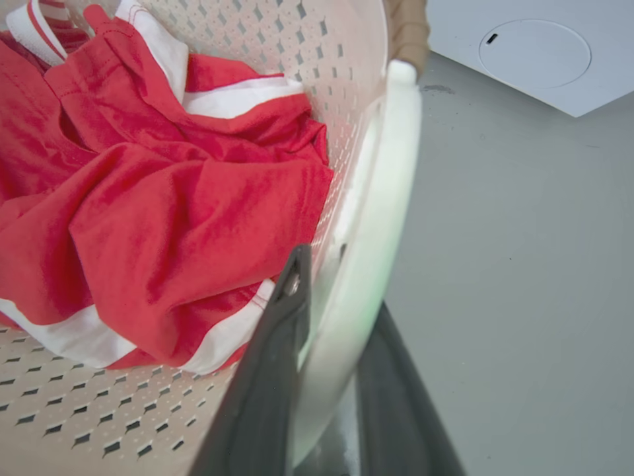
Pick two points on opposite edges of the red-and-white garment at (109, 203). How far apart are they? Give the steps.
Real size ≈ 19.8 cm
Edge pixels: (41, 343), (186, 47)
Apparent size = √((186 − 41)² + (343 − 47)²) = 330 px
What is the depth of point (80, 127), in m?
0.20
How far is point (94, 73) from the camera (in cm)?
19.8
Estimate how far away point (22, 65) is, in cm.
19.5
